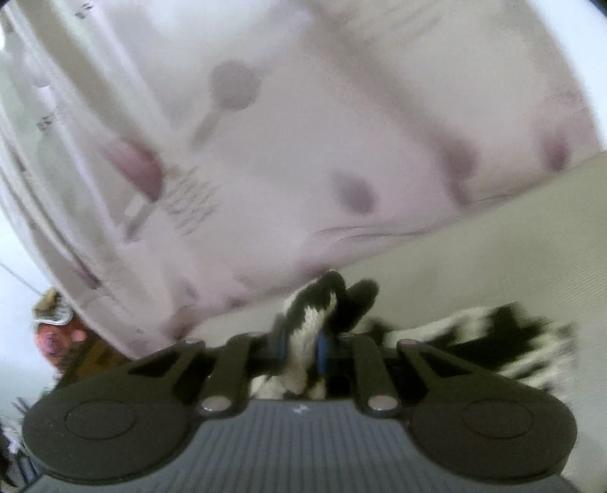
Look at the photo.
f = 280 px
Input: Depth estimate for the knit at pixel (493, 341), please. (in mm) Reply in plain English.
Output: The camera is separated from the knit at pixel (493, 341) by 205 millimeters.
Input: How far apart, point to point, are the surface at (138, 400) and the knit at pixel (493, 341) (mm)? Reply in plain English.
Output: The Euclidean distance from the surface at (138, 400) to the knit at pixel (493, 341) measures 262 millimeters.
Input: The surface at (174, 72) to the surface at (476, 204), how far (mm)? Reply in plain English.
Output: Between the surface at (174, 72) and the surface at (476, 204), the distance is 471 millimeters.
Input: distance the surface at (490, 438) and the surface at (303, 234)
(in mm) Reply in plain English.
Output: As the crow flies, the surface at (490, 438) to the surface at (303, 234) is 434 millimeters.
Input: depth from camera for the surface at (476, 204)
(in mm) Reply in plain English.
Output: From the viewpoint of this photo, the surface at (476, 204) is 335 millimeters away.
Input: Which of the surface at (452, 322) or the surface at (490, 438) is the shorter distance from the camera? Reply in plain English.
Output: In the depth comparison of the surface at (452, 322) and the surface at (490, 438), the closer one is the surface at (490, 438).
